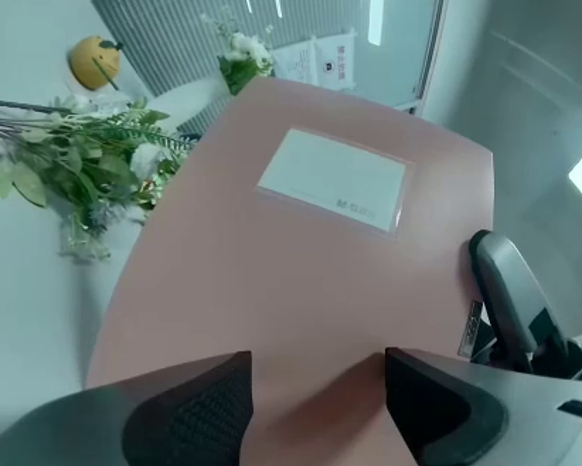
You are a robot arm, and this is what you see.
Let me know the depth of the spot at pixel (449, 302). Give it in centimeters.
10.2
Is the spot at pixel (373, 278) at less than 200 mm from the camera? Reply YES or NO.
YES
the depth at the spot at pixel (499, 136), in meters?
1.521
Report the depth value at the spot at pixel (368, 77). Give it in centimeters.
114.0
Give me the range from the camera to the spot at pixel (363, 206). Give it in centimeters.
11.2
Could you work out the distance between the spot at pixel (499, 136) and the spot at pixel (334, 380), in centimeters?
276.6
